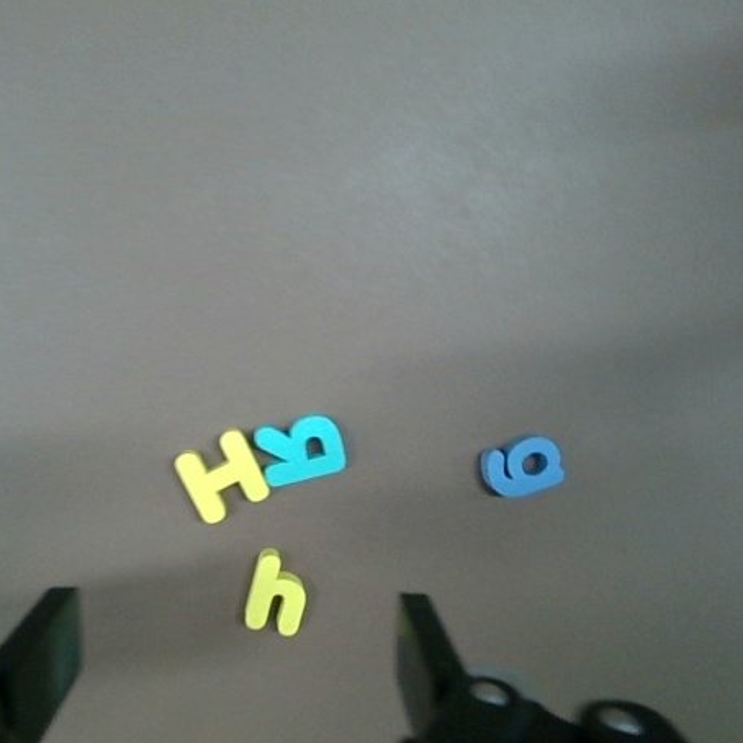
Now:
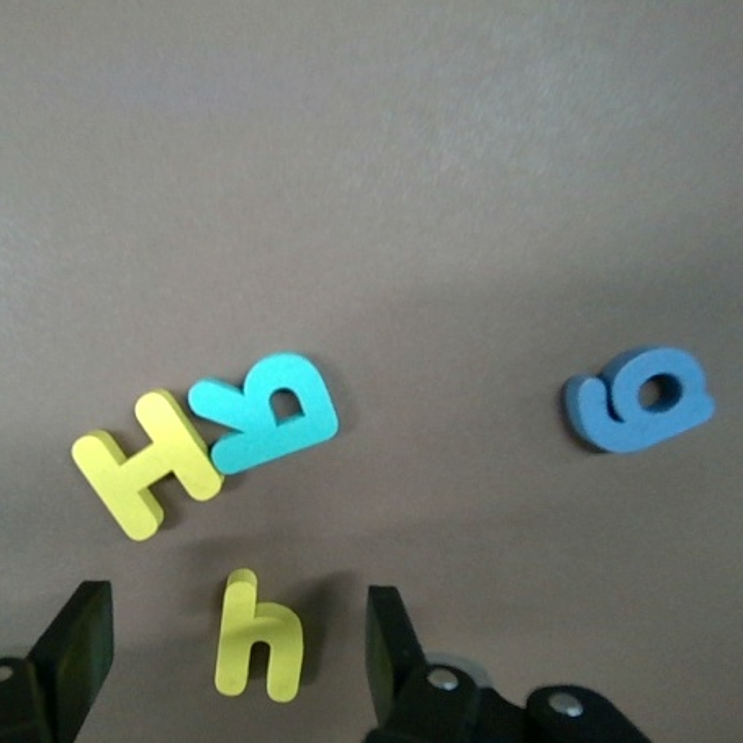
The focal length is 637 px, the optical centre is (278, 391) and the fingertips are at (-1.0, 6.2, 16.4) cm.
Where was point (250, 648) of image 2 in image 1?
[271, 599]
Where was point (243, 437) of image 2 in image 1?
[286, 464]
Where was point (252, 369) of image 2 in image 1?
[296, 423]
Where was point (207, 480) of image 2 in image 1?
[259, 489]
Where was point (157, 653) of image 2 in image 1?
[205, 597]
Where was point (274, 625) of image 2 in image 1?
[288, 585]
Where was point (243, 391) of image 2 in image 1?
[289, 436]
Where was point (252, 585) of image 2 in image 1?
[278, 558]
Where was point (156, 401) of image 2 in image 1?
[234, 436]
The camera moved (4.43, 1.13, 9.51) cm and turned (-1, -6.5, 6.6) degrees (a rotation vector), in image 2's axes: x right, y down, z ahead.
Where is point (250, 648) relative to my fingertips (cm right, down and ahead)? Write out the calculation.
Same point in image 1: (271, 599)
Lens distortion: small
Corrected for the turn = (271, 599) rotated by (1, 6.5, -6.6) degrees = (367, 584)
Parallax in x = 367 − 250 = 117 px
Pixels from centre = 367 − 278 = 89 px
Depth = (focal length × move right − pixels from centre × move ahead) ÷ parallax = (637 × 4.43 − 89 × 9.51) ÷ 117 = (2821.91 − 846.39) ÷ 117 = 1975.52 ÷ 117 = 16.9 cm
Right of the camera = (x − centre x) × depth ÷ focal length = (250 − 278) × 16.9 ÷ 637 = -0.7 cm
Down from the camera = (y − centre y) × depth ÷ focal length = (648 − 391) × 16.9 ÷ 637 = 6.8 cm
From the fingertips = (right, down, depth) − fingertips = (-0.7, 6.8, 16.9) − (-1.0, 6.2, 16.4) = (0.3, 0.6, 0.5) cm
Is that point where the fingertips would close? yes
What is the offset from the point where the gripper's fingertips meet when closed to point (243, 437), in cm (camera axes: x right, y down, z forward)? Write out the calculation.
Same point in image 1: (286, 464)
Lens distortion: small
Corrected for the turn = (286, 464) rotated by (1, 6.5, -6.6) degrees = (366, 448)
Parallax in x = 366 − 243 = 123 px
Pixels from centre = 366 − 278 = 88 px
Depth = (focal length × move right − pixels from centre × move ahead) ÷ parallax = (637 × 4.43 − 88 × 9.51) ÷ 123 = (2821.91 − 836.88) ÷ 123 = 1985.03 ÷ 123 = 16.1 cm
Right of the camera = (x − centre x) × depth ÷ focal length = (243 − 278) × 16.1 ÷ 637 = -0.9 cm
Down from the camera = (y − centre y) × depth ÷ focal length = (437 − 391) × 16.1 ÷ 637 = 1.2 cm
From the fingertips = (right, down, depth) − fingertips = (-0.9, 1.2, 16.1) − (-1.0, 6.2, 16.4) = (0.1, -5.0, -0.3) cm
Is that point where the fingertips would close? no
